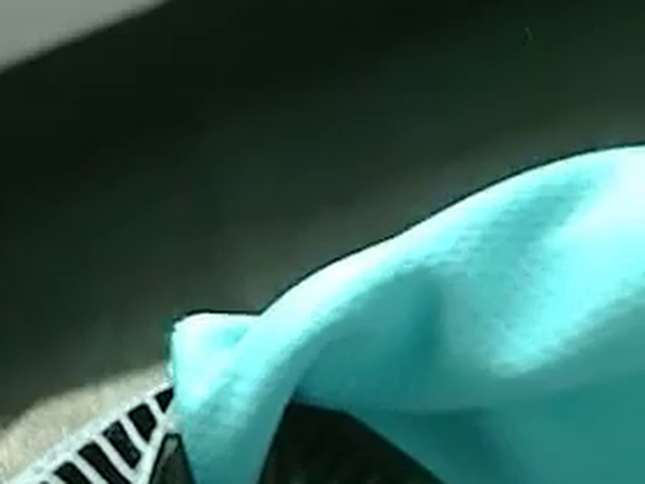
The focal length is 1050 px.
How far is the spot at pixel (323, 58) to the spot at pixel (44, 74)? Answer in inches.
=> 6.9in
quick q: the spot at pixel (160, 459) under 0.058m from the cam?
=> no
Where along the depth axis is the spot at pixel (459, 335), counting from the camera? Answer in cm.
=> Maybe 11.7cm.
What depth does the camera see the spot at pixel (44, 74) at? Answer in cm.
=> Close to 60.7cm.
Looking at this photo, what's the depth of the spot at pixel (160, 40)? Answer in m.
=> 0.592m.
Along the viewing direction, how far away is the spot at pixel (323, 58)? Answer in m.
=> Maybe 0.543m.
